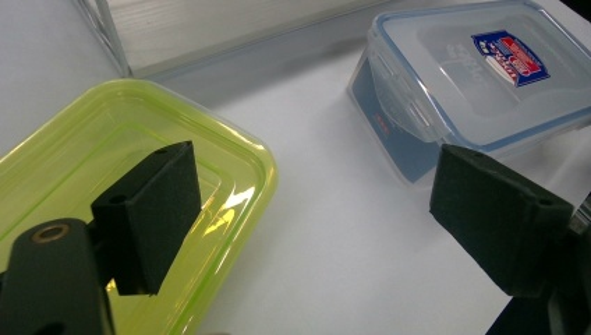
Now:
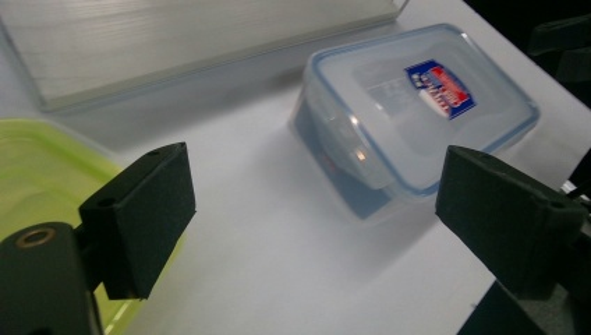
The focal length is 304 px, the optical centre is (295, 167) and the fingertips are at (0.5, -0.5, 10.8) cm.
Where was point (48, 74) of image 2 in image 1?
[132, 47]
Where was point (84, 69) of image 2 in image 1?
[161, 41]
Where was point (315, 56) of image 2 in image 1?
[380, 17]
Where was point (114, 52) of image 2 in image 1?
[184, 26]
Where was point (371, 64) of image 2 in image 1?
[437, 29]
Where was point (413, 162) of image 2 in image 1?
[473, 120]
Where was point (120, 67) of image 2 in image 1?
[191, 39]
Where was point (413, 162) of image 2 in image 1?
[474, 120]
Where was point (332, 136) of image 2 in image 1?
[390, 92]
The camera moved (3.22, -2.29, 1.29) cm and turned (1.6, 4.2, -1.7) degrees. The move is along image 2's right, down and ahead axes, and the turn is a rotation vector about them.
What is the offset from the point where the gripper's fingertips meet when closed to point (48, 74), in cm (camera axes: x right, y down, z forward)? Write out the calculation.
Match in image 1: (132, 47)
Lens distortion: small
Without the rotation = (132, 47) rotated by (-1.6, -4.2, 1.7) degrees = (108, 47)
Disparity in x = 108 - 48 = 60 px
Pixels from centre = 108 - 295 = -187 px
Depth = (focal length × move right - pixels from centre × move ahead) / disparity = (304 × 3.22 - (-187) × 1.29) / 60 = (978.88 - (-241.23)) / 60 = 1220.11 / 60 = 20.3 cm
Right of the camera ≈ -16.8 cm
Down from the camera ≈ -6.3 cm
Offset = (right, down, depth) - fingertips = (-16.8, -6.3, 20.3) - (0.5, -0.5, 10.8) = (-17.3, -5.8, 9.5) cm
Between the fingers? no
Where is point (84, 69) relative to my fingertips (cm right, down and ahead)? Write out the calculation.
Match in image 1: (161, 41)
Lens distortion: small
Without the rotation = (161, 41) rotated by (-1.6, -4.2, 1.7) degrees = (139, 42)
Disparity in x = 139 - 84 = 55 px
Pixels from centre = 139 - 295 = -156 px
Depth = (focal length × move right - pixels from centre × move ahead) / disparity = (304 × 3.22 - (-156) × 1.29) / 55 = (978.88 - (-201.24)) / 55 = 1180.12 / 55 = 21.5 cm
Right of the camera ≈ -15.1 cm
Down from the camera ≈ -7.1 cm
Offset = (right, down, depth) - fingertips = (-15.1, -7.1, 21.5) - (0.5, -0.5, 10.8) = (-15.6, -6.6, 10.7) cm
Between the fingers? no
